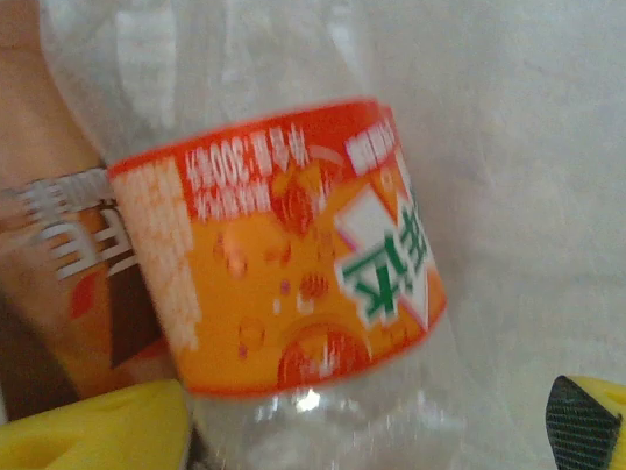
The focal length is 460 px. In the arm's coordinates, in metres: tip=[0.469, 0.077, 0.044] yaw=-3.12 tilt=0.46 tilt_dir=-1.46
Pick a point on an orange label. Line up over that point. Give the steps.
Orange label: pixel (284, 287)
Going straight down, the gripper lands at: (371, 362)
Error right in the image ≈ -0.010 m
Error up in the image ≈ 0.027 m
Image right, in the arm's axes = (cos(yaw), sin(yaw)) = (cos(-3.12), sin(-3.12)) = (-1.000, -0.022)
Image up, in the arm's axes = (-sin(yaw), cos(yaw)) = (0.022, -1.000)
Move = error right × image right + error up × image up = -0.010 × (-1.000, -0.022) + 0.027 × (0.022, -1.000) = (0.011, -0.027) m
New position = tip + move = (0.469, 0.077) + (0.011, -0.027) = (0.480, 0.050) m
Distance to move = √(0.011² + (-0.027)²) = 0.029 m
Lined up before moving (within 0.02 m)? 0.029 ≥ 0.02, so no
